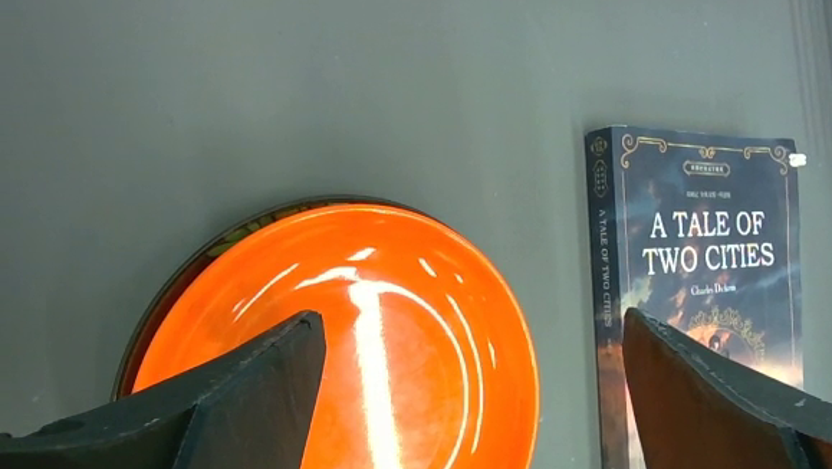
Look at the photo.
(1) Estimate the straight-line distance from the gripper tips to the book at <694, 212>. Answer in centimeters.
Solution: 20.6cm
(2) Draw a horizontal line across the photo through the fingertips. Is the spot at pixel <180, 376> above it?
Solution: No
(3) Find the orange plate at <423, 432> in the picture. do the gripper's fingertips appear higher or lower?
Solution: Higher
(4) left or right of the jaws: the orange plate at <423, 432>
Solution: Left
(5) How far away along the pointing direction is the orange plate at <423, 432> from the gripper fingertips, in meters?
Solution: 0.012m
